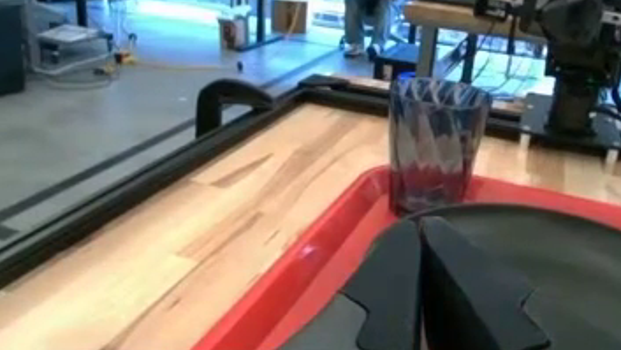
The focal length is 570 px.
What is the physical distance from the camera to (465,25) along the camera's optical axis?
1920 millimetres

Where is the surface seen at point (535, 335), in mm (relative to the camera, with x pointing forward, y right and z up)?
(61, 25, -18)

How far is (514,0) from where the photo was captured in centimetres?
57.0

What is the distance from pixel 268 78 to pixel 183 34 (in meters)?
1.561

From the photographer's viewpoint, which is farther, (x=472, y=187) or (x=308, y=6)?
(x=308, y=6)

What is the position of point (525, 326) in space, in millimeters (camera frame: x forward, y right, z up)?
(63, 24, -17)

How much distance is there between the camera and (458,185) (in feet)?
1.625

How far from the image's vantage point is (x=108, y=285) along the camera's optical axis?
0.434m

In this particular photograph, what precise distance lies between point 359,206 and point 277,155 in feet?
0.526

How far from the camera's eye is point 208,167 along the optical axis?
60.7 centimetres

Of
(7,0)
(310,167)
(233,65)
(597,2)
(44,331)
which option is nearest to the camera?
(44,331)

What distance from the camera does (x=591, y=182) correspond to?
627 mm

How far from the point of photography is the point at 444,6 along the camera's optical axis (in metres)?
1.980

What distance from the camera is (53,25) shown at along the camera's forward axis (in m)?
4.356

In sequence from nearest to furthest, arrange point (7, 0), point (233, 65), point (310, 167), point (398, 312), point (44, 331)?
point (398, 312) < point (44, 331) < point (310, 167) < point (7, 0) < point (233, 65)

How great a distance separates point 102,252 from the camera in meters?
0.467

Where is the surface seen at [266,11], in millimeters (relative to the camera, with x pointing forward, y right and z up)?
(4852, -368, 1398)

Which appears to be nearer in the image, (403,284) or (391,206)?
(403,284)

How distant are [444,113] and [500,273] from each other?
392 mm

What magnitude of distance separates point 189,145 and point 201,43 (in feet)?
14.696

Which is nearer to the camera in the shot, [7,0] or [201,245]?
[201,245]

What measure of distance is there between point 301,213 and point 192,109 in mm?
3103

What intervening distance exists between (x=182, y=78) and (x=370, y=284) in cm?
415.4
